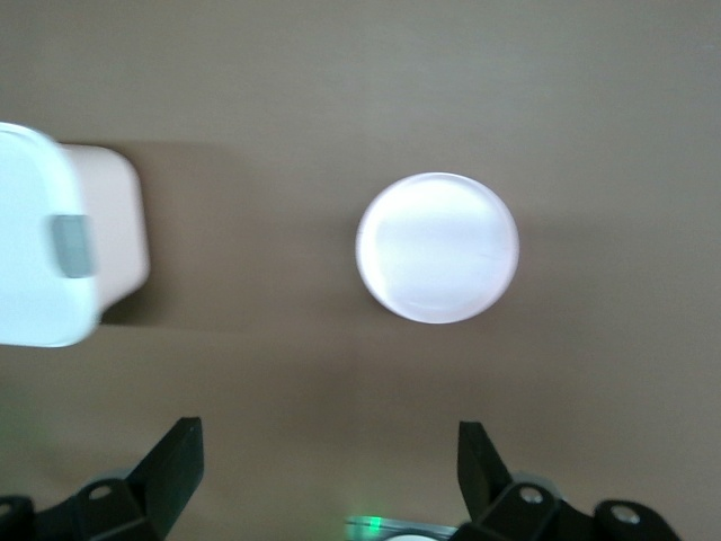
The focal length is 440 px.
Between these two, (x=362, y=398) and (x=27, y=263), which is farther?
(x=362, y=398)

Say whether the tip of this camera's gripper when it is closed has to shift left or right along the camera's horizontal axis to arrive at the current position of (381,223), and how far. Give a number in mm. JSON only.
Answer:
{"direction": "right", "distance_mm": 33}

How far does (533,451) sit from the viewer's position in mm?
595

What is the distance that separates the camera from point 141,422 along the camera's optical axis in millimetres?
689

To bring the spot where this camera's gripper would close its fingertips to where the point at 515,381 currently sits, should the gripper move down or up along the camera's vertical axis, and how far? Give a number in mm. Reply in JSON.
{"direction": "down", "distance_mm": 83}

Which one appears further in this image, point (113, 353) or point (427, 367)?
point (113, 353)

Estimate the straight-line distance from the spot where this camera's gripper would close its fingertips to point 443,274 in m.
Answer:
0.400

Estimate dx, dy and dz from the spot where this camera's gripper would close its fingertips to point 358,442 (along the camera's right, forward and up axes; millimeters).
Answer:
(4, 472, -188)

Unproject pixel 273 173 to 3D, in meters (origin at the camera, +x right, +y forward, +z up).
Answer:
(-0.113, 0.545, 0.125)

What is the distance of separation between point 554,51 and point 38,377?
0.865 metres

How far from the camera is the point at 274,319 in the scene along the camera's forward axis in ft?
1.973

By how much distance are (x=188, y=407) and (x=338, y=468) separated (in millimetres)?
247

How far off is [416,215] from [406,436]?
1.036 ft

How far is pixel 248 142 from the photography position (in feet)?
1.770

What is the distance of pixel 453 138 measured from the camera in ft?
1.644

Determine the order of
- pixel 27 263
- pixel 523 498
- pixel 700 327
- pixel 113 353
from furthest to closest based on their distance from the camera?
pixel 113 353 → pixel 700 327 → pixel 27 263 → pixel 523 498

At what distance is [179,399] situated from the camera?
66.5 centimetres

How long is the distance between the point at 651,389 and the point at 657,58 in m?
0.388

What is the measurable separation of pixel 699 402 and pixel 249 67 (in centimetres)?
68.9

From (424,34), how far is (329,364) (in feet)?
1.401

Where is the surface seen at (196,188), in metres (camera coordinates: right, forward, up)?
(-0.217, 0.566, 0.109)

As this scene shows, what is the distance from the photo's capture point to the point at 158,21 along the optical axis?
1.693 feet

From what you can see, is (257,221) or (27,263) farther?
(257,221)

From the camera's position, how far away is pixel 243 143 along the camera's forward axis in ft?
1.774

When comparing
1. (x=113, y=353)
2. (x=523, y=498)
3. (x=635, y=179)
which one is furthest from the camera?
(x=113, y=353)

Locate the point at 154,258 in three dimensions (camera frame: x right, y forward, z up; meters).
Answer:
(-0.291, 0.605, 0.019)

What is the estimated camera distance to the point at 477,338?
0.563 meters
